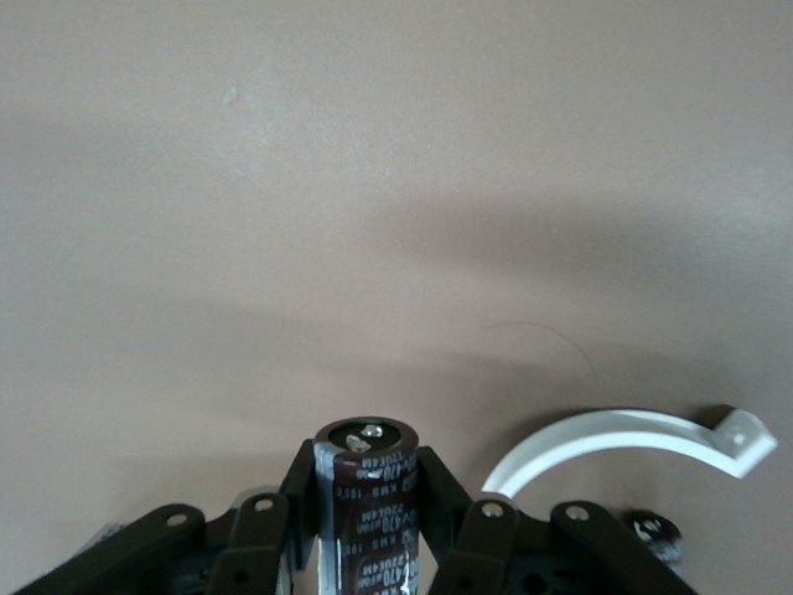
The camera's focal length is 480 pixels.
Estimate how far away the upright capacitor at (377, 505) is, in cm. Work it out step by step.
Actual span ≈ 2.7 cm
Opposite edges: (317, 505), (415, 505)
Apparent span = 415 - 317 = 98 px
Depth = focal length · actual span / apparent span = 480 · 2.7 / 98 = 13.2 cm
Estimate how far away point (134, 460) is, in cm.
29.6
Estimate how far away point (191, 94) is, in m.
0.244
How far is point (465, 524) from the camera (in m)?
0.107
